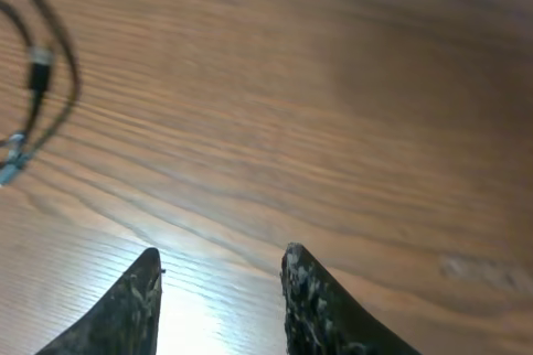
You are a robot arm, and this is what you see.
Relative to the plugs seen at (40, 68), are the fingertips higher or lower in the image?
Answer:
In the image, the fingertips appear lower than the plugs seen at (40, 68).
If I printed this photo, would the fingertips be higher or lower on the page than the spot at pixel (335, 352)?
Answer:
The fingertips are higher in the photo.
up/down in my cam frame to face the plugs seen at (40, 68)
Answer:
Up, in its own frame.
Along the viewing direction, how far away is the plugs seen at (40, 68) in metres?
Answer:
Maybe 0.284 metres.
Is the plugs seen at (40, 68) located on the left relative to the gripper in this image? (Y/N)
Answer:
Y
